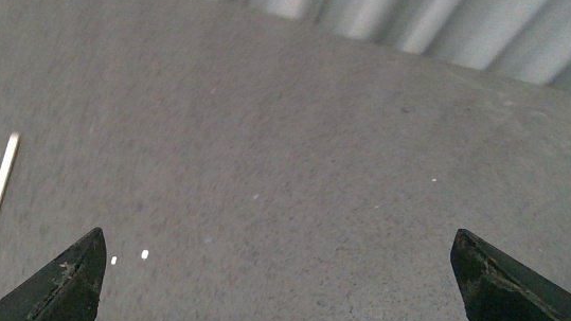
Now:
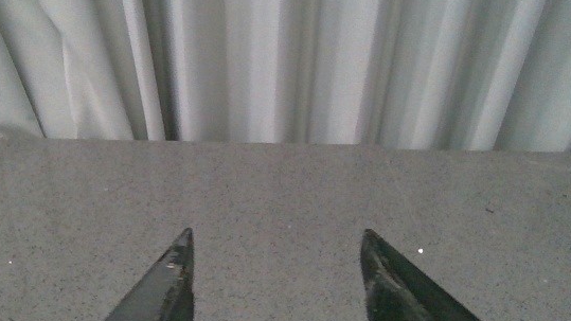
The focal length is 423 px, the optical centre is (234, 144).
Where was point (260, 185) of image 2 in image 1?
[189, 40]
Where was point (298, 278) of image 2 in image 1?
[214, 143]
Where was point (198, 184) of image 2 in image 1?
[120, 25]
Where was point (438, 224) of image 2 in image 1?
[357, 114]
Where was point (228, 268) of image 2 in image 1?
[142, 121]
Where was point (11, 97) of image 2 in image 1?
out of view
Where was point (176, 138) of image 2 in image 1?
out of view
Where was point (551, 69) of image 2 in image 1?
out of view
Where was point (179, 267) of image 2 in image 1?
on the gripper
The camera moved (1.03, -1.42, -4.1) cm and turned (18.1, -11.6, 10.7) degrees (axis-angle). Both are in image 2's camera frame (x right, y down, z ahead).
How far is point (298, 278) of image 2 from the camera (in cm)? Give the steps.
Match in image 1: (214, 143)
Lens distortion: small
Without the rotation = (214, 143) rotated by (-18.1, 11.6, -10.7) degrees = (315, 277)
Shift in x = 315 - 298 = 17 px
Pixels from centre = 315 - 234 = 81 px
Depth = (focal length * move right - pixels from centre * move ahead) / shift = (423 * 1.03 - 81 * (-4.1)) / 17 = (435.69 - (-332.1)) / 17 = 767.79 / 17 = 45.2 cm
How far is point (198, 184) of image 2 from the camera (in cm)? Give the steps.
Match in image 1: (120, 25)
Lens distortion: small
Without the rotation = (120, 25) rotated by (-18.1, 11.6, -10.7) degrees = (204, 177)
Shift in y = 177 - 184 = -7 px, too small to triangulate
Estimated depth: about 60.1 cm
